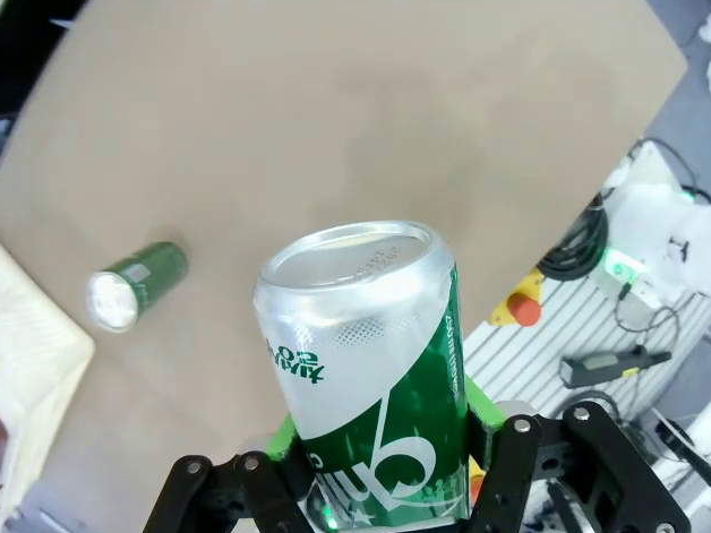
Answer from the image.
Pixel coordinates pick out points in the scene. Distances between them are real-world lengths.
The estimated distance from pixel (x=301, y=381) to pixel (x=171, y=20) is 43.4 cm.
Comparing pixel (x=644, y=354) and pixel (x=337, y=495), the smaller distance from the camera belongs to pixel (x=337, y=495).
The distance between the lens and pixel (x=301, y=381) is 10.1 cm.
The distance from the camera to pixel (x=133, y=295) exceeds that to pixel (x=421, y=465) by 19.2 cm.
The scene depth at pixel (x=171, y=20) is 35.8 cm.
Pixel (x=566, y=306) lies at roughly 60.0 cm from the camera.
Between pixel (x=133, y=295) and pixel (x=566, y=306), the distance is 60.4 cm.
